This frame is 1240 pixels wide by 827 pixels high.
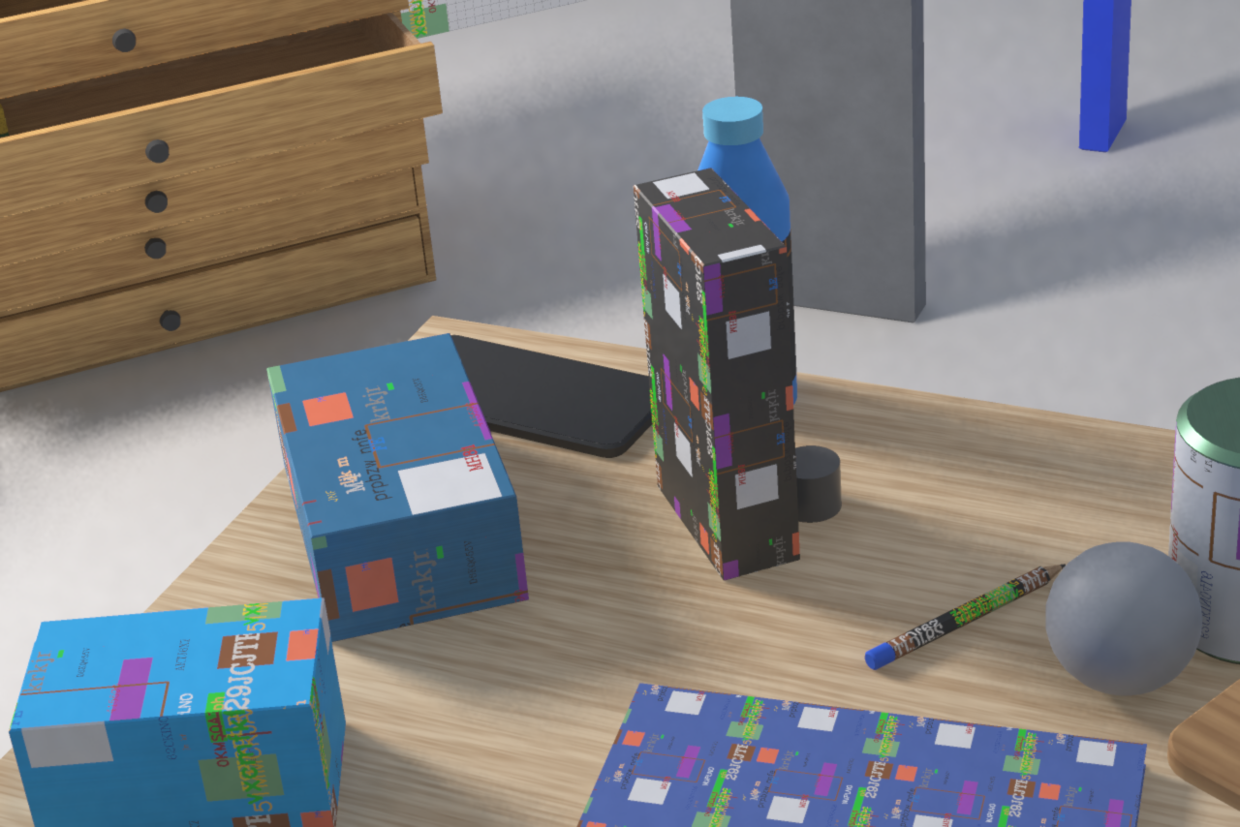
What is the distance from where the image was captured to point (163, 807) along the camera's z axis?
969 mm

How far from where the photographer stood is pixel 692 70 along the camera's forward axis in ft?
12.14

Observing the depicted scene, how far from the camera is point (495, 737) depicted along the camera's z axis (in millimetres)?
1028

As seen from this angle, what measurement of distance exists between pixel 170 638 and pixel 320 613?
64mm

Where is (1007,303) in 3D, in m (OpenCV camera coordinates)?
(0.498, -0.141, 2.990)

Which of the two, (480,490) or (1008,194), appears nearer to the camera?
(480,490)

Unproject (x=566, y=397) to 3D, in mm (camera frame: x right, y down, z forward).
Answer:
(-29, -9, 1254)

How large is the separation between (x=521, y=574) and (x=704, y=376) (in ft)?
0.44

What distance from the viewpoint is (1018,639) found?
1059mm

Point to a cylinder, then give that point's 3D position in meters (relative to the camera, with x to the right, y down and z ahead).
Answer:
(818,483), at (0.097, 0.034, 1.138)

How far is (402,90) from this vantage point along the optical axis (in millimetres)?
2795

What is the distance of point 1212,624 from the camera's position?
102.3cm

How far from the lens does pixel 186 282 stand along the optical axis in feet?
9.87

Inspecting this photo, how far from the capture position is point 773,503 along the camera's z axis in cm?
110.1

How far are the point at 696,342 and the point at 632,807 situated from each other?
220 mm

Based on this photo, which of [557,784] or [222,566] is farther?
[222,566]

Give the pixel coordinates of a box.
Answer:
(397,487)

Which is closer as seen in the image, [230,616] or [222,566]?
[230,616]

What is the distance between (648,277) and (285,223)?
77.66 inches
